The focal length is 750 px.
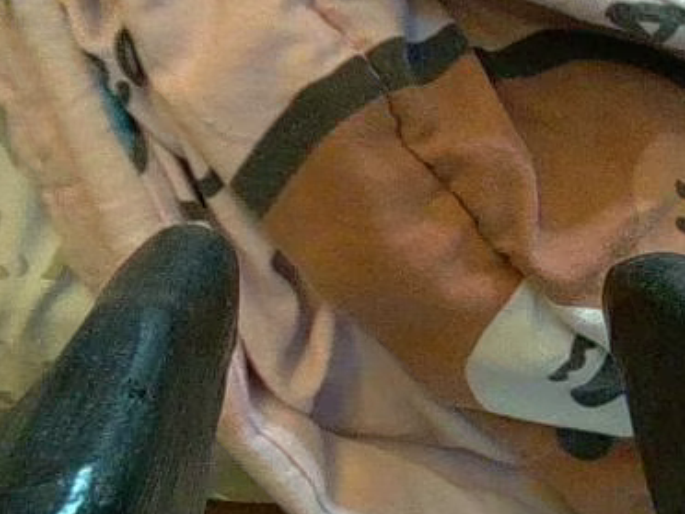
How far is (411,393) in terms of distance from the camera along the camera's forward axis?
0.180m

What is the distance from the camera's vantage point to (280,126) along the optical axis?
157 millimetres

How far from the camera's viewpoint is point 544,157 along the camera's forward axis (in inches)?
6.50

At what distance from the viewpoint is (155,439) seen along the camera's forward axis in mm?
64

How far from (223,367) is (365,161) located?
73mm

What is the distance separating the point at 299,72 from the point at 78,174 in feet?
0.195

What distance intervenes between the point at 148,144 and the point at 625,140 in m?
0.108

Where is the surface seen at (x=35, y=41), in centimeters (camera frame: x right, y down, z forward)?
(-7.0, -4.9, 16.8)

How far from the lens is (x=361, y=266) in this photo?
6.45 inches

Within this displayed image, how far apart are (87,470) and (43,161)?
0.481ft

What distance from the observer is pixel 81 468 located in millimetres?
58

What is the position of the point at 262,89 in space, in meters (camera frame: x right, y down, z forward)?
(-0.017, -0.036, 0.158)

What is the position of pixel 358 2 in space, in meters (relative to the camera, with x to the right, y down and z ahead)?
(0.003, -0.054, 0.155)

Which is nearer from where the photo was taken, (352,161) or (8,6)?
(352,161)

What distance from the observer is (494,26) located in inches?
6.91

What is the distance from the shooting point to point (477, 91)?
0.515 ft

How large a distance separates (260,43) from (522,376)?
3.72 inches

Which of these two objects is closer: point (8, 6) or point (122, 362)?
point (122, 362)

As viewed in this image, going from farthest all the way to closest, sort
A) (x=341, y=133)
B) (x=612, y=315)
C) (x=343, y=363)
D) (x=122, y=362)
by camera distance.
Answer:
(x=343, y=363) → (x=341, y=133) → (x=612, y=315) → (x=122, y=362)

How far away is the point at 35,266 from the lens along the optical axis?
0.661 ft

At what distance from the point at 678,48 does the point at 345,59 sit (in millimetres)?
73

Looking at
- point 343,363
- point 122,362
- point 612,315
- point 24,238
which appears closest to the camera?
point 122,362

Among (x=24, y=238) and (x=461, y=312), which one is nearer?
(x=461, y=312)
